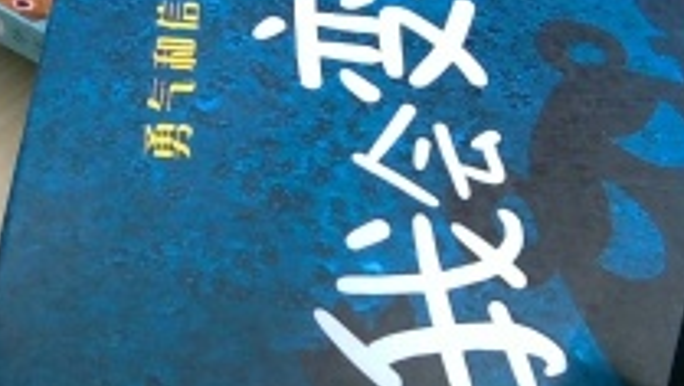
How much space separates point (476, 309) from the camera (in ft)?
0.30

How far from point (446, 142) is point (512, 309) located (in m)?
0.03

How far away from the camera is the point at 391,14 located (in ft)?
0.41

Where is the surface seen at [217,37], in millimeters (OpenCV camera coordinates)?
(-20, -25, 113)

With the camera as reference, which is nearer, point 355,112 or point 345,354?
point 345,354

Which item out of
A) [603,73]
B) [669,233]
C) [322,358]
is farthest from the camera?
[603,73]

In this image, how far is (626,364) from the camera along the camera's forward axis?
92 mm

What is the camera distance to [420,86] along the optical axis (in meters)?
0.11

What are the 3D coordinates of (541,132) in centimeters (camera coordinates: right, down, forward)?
(3.0, -0.9, 11.2)

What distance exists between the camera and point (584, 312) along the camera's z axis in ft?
0.31

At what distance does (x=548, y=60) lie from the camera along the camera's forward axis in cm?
12.6

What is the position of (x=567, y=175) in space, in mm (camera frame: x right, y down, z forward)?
(33, -2, 108)

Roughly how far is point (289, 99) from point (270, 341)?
0.04 m

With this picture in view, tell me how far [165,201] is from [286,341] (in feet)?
0.08

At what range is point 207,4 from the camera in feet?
0.39

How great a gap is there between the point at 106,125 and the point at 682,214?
84 millimetres

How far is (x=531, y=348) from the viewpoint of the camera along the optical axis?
90 millimetres

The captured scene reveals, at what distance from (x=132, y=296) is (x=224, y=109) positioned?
32 mm

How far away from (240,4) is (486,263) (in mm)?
60

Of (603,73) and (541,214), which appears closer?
(541,214)

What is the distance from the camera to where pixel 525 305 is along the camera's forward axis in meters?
0.09

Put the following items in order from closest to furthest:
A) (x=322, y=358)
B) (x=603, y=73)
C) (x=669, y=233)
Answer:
(x=322, y=358), (x=669, y=233), (x=603, y=73)
